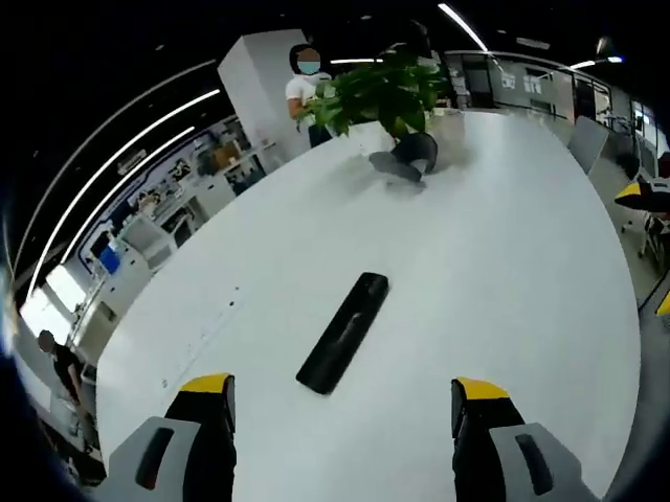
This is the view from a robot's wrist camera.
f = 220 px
Between the surface at 243,196 and the surface at 527,186, which is at greater depth? I think the surface at 243,196.
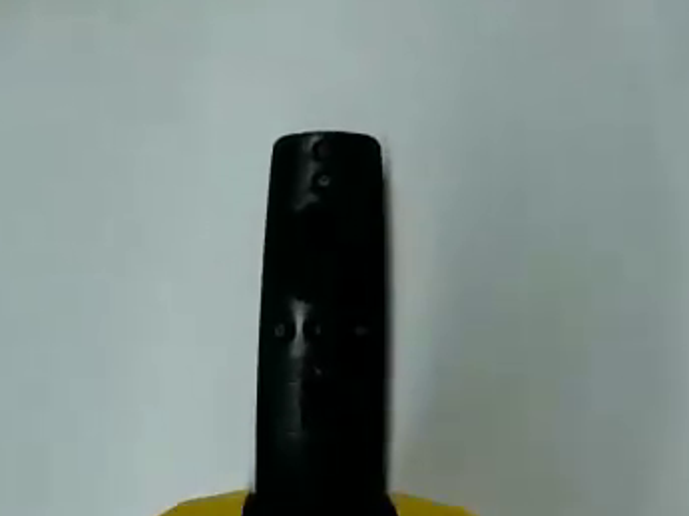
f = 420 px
Between the surface at 548,461 and the surface at 222,76, which is at greater depth? I think the surface at 222,76.
